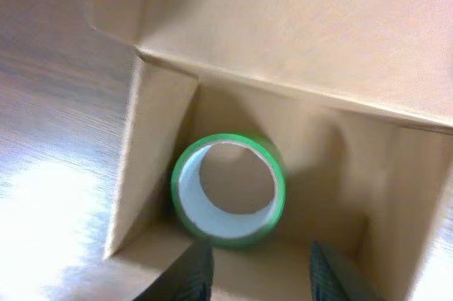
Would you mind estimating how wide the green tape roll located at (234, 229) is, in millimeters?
91 mm wide.
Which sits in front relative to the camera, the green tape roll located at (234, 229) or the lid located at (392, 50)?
The lid.
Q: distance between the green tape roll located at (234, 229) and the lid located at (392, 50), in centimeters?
Roughly 17.9 cm in a straight line.
